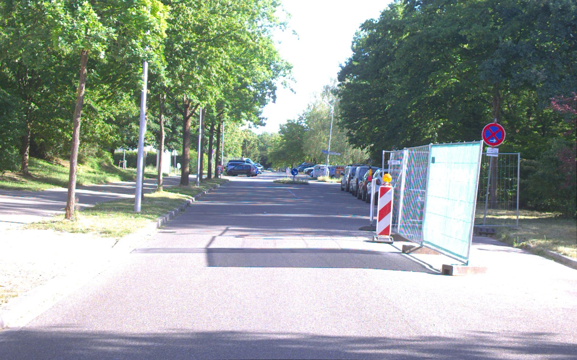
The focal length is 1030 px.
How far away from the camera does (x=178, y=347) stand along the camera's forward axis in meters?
8.77

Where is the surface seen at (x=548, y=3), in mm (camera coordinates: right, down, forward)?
(8192, -5395, 32208)

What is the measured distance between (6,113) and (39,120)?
9.46 ft

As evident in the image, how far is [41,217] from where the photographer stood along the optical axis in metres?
24.3

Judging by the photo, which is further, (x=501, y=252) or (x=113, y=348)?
(x=501, y=252)

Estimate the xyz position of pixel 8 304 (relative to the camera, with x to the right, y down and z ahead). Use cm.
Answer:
(-281, 130, 1043)

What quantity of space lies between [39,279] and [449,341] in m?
5.81

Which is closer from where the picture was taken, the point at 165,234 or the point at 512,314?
the point at 512,314

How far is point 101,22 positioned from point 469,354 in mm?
14826

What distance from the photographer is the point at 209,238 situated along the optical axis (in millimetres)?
21562

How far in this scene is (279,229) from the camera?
82.1 feet

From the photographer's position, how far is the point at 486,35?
3332 centimetres

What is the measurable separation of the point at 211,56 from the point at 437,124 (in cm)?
1195

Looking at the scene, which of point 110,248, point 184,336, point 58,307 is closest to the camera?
point 184,336

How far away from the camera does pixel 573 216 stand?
3101 centimetres

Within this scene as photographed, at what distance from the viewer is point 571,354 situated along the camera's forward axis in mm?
8951

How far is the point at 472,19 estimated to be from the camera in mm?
34546

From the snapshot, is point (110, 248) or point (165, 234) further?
point (165, 234)

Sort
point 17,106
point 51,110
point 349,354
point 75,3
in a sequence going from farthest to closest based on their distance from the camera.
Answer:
point 51,110 → point 17,106 → point 75,3 → point 349,354

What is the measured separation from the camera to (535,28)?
37.6 metres

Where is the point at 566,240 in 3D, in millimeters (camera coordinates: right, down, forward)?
(6123, 1397, 22487)

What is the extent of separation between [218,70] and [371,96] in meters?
25.2

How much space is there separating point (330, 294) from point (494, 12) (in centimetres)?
2402
